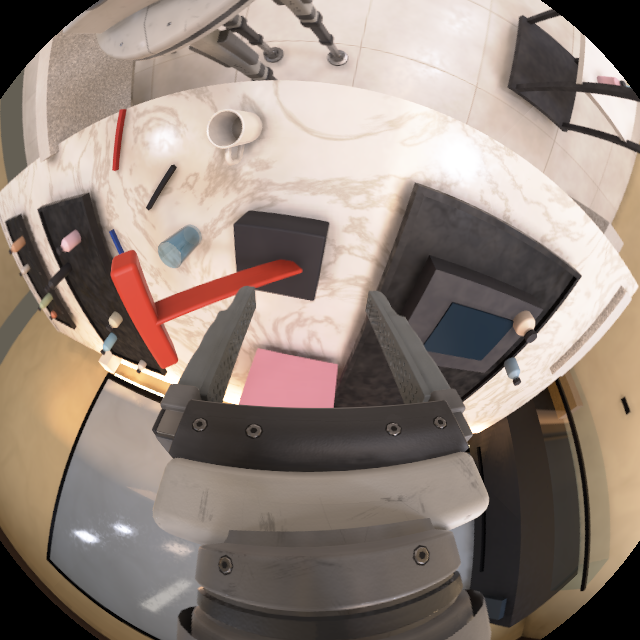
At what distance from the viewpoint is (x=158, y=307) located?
313mm

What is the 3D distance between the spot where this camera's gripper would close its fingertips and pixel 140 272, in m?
0.251

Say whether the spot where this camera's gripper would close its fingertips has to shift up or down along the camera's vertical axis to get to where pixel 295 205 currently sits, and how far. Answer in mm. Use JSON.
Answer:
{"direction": "up", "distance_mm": 218}

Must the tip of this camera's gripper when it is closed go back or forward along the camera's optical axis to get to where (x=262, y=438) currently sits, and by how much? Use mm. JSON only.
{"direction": "back", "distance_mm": 115}

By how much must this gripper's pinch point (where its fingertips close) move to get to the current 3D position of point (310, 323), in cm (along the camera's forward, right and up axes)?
(51.3, -2.2, -2.6)

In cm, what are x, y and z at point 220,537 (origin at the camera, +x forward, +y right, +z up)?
(2.9, -2.0, -4.3)

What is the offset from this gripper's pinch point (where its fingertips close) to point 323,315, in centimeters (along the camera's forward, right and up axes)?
(48.3, 1.6, -0.3)

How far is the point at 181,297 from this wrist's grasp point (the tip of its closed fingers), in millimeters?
277

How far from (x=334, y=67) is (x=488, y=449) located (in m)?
2.369

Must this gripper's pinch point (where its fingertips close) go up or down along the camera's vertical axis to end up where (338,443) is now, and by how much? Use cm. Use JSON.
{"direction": "down", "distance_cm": 4.6}

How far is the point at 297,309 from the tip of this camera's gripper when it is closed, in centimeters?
48.3

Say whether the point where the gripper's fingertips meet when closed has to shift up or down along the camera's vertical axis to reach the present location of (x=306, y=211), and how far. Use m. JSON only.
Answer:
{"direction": "up", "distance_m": 0.207}

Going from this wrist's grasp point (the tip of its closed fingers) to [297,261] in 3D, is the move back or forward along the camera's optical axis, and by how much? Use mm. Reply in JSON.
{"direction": "forward", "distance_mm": 277}

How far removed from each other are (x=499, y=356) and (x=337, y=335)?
501 mm

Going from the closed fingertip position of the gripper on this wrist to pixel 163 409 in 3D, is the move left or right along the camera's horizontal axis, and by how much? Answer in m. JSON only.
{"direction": "left", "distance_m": 0.047}

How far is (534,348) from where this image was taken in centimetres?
62.8

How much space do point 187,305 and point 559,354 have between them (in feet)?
4.260

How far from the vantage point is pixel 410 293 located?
1.655ft

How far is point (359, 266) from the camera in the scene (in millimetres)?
525

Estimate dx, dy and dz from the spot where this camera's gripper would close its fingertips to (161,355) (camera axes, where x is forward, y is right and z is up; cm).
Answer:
(16.7, -26.6, -7.6)
